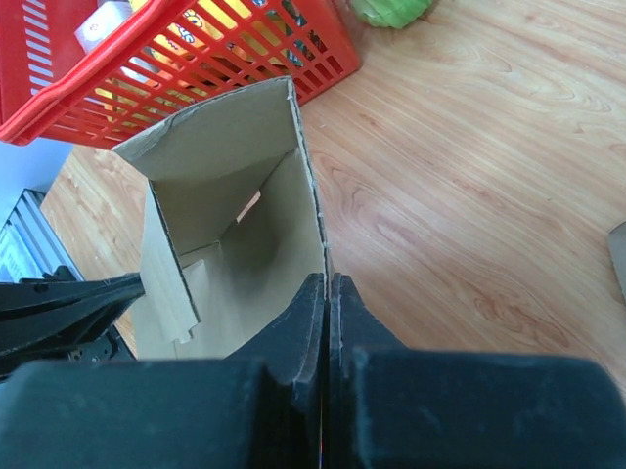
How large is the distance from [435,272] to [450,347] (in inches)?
2.82

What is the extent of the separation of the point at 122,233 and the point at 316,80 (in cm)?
38.4

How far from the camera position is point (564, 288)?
348mm

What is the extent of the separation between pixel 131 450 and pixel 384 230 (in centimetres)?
41.6

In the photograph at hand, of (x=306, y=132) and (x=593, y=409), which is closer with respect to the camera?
(x=593, y=409)

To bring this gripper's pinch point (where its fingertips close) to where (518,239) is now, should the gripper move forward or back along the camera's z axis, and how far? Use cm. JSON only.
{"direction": "forward", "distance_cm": 22.2}

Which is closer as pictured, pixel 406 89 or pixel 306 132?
pixel 406 89

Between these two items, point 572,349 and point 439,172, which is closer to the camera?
point 572,349

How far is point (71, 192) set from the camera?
0.728 meters

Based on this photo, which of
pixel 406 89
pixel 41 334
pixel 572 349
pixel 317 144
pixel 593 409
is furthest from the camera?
pixel 317 144

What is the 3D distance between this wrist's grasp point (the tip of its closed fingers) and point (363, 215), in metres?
0.309

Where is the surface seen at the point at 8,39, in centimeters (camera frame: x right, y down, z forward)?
(-30.2, -19.4, 42.1)

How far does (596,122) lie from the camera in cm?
35.3

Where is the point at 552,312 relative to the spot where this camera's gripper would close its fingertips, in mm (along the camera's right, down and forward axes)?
(206, 49, 201)

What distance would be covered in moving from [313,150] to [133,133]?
0.196 metres

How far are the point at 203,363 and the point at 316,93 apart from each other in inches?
19.05

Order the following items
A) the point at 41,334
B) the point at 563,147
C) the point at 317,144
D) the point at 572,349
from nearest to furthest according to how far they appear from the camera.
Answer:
the point at 41,334 < the point at 572,349 < the point at 563,147 < the point at 317,144

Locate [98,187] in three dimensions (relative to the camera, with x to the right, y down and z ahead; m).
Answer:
(-0.350, -0.078, 0.693)

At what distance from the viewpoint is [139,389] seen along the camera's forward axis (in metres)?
0.033

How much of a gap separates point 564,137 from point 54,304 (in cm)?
44.2

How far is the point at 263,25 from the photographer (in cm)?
36.5

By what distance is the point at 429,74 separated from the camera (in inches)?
17.09

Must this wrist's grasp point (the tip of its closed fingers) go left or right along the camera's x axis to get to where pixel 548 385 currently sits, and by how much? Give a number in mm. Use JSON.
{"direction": "right", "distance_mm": 19}

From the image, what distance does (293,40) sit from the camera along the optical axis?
1.262ft

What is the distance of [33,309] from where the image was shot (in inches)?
12.10

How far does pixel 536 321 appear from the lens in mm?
356

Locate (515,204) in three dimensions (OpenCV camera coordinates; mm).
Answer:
(186, -27, 376)
